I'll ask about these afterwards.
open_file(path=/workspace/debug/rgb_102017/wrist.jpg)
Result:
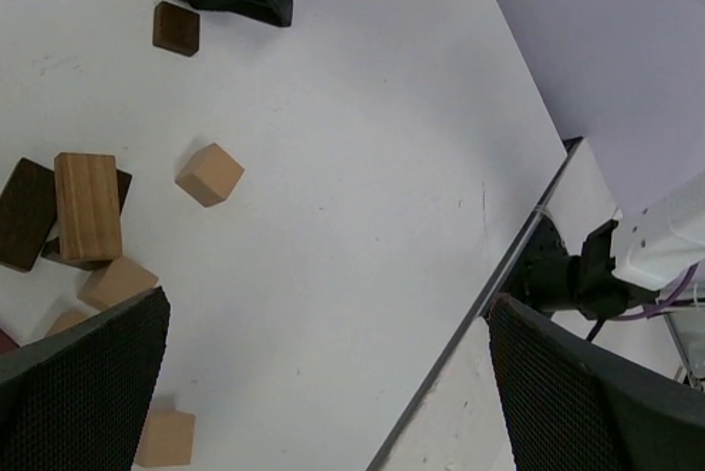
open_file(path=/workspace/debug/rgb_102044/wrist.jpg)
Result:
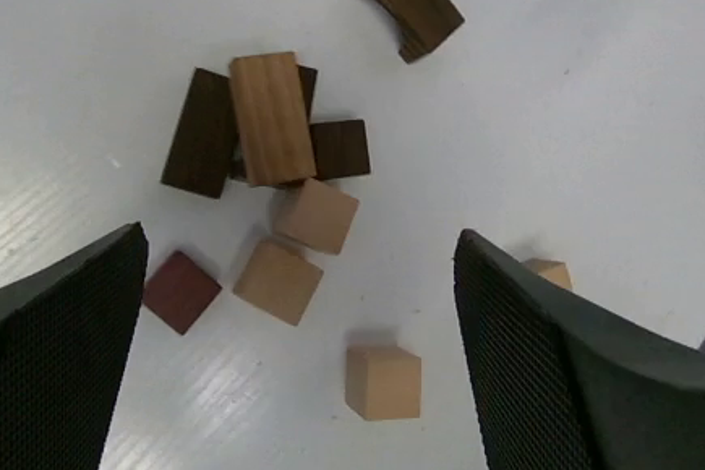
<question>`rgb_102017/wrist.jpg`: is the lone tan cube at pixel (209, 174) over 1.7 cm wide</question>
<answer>Yes</answer>
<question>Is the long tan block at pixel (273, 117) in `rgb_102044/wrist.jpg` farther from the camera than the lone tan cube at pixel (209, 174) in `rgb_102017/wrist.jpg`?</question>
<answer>No</answer>
